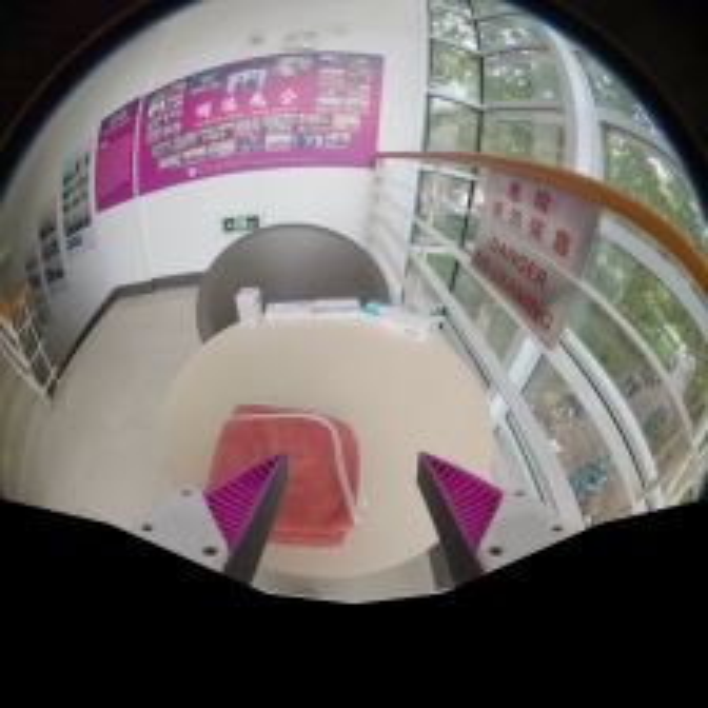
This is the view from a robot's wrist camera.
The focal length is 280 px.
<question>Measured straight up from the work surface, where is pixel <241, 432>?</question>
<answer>0.047 m</answer>
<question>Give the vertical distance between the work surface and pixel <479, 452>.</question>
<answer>0.000 m</answer>
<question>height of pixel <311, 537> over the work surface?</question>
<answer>0.024 m</answer>
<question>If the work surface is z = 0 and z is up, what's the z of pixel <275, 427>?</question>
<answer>0.052 m</answer>
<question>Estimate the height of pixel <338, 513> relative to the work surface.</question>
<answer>0.032 m</answer>
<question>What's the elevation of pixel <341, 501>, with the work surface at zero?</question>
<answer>0.030 m</answer>
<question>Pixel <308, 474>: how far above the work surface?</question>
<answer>0.035 m</answer>
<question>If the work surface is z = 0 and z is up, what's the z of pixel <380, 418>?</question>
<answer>0.000 m</answer>
